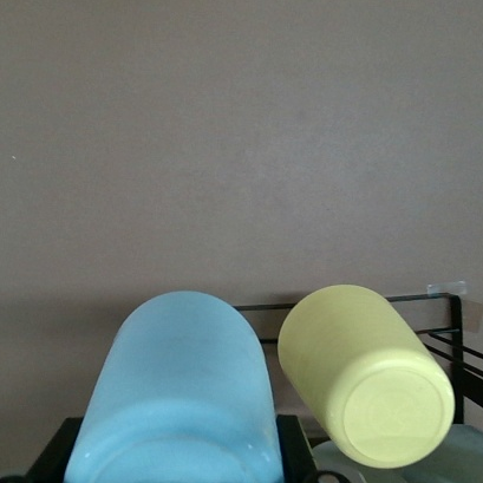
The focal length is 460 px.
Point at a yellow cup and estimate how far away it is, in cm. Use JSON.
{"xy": [358, 366], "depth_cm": 19.6}
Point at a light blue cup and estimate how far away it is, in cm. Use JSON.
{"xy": [175, 461], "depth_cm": 11.2}
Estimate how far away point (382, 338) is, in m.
0.207
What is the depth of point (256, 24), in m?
0.339
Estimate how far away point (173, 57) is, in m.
0.340
